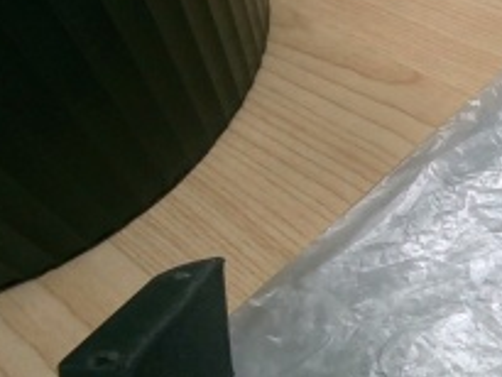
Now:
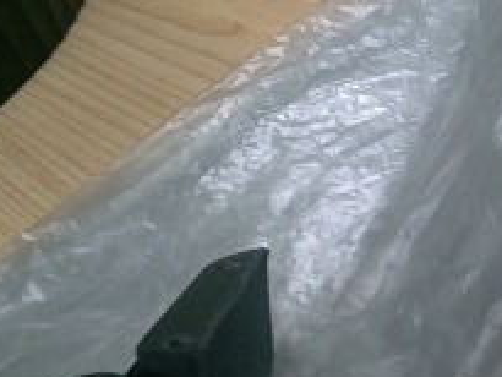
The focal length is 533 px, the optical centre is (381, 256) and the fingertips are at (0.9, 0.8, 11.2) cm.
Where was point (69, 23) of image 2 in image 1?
[255, 70]
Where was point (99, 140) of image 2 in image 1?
[299, 195]
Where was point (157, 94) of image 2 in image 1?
[348, 146]
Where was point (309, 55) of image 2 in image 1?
[500, 118]
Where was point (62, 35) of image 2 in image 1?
[250, 83]
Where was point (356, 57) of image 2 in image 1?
out of view
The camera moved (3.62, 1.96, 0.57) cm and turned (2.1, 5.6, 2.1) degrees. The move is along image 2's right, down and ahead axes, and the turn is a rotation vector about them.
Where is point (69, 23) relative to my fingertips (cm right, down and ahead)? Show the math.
In image 1: (255, 70)
Lens distortion: small
Without the rotation = (255, 70) rotated by (-2.1, -5.6, -2.1) degrees = (194, 92)
Parallax in x = 194 - 69 = 125 px
Pixels from centre = 194 - 381 = -187 px
Depth = (focal length * move right - pixels from centre * move ahead) / parallax = (533 * 3.62 - (-187) * 0.57) / 125 = (1929.46 - (-106.59)) / 125 = 2036.05 / 125 = 16.3 cm
Right of the camera = (x - centre x) * depth / focal length = (69 - 381) * 16.3 / 533 = -9.5 cm
Down from the camera = (y - centre y) * depth / focal length = (23 - 256) * 16.3 / 533 = -7.1 cm
From the fingertips = (right, down, depth) - fingertips = (-9.5, -7.1, 16.3) - (0.9, 0.8, 11.2) = (-10.4, -7.9, 5.1) cm
Would the fingertips close on that exact spot? no
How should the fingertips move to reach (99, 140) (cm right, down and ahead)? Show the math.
In image 1: (299, 195)
Lens distortion: small
Without the rotation = (299, 195) rotated by (-2.1, -5.6, -2.1) degrees = (243, 218)
Parallax in x = 243 - 99 = 144 px
Pixels from centre = 243 - 381 = -138 px
Depth = (focal length * move right - pixels from centre * move ahead) / parallax = (533 * 3.62 - (-138) * 0.57) / 144 = (1929.46 - (-78.66)) / 144 = 2008.12 / 144 = 13.9 cm
Right of the camera = (x - centre x) * depth / focal length = (99 - 381) * 13.9 / 533 = -7.4 cm
Down from the camera = (y - centre y) * depth / focal length = (140 - 256) * 13.9 / 533 = -3.0 cm
From the fingertips = (right, down, depth) - fingertips = (-7.4, -3.0, 13.9) - (0.9, 0.8, 11.2) = (-8.3, -3.8, 2.7) cm
Would the fingertips close on that exact spot? no
